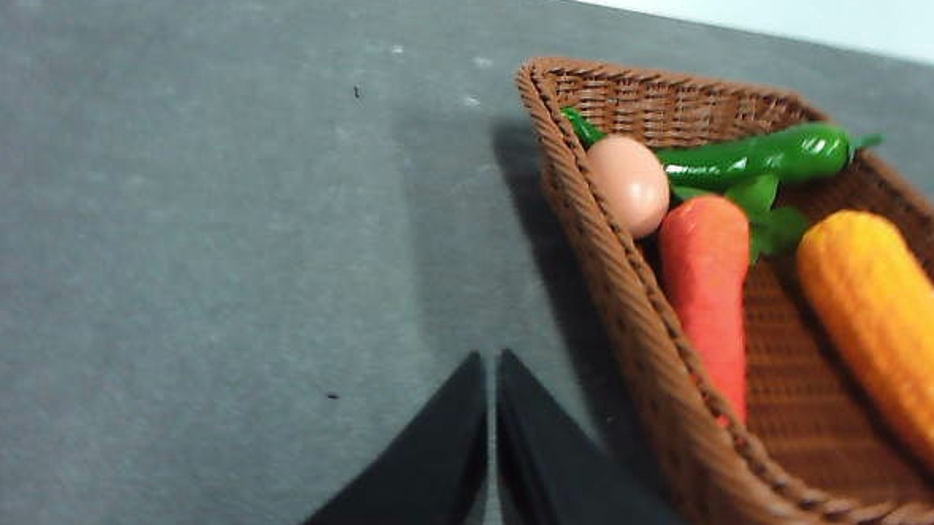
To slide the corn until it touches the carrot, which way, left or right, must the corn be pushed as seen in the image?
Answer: left
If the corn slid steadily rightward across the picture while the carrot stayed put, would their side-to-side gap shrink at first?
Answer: no
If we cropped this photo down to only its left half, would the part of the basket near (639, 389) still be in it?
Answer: no
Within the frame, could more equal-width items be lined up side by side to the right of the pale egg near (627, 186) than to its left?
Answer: no
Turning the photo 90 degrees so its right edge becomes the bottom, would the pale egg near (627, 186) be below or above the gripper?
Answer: below
